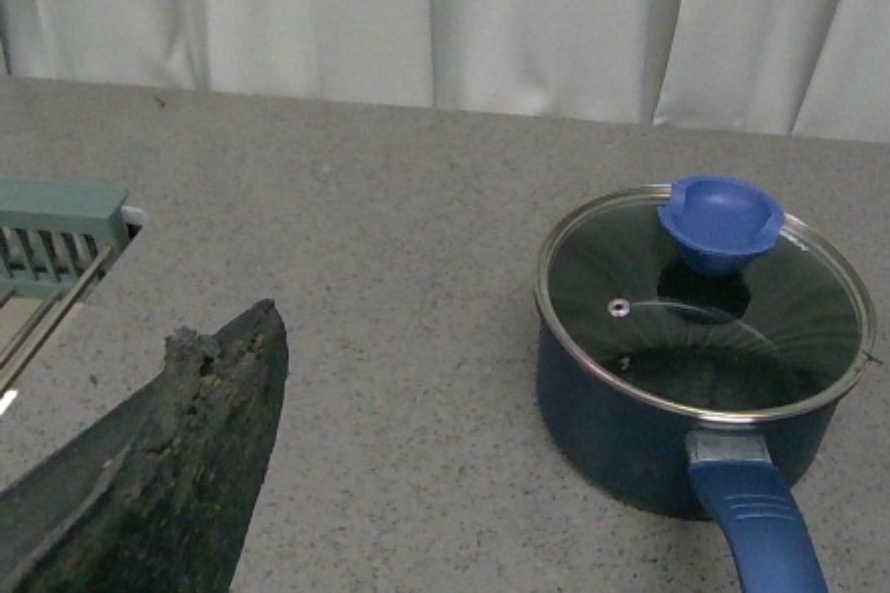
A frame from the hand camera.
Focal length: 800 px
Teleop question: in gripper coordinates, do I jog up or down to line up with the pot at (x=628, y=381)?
down
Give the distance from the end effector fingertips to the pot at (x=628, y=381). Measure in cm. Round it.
26 centimeters
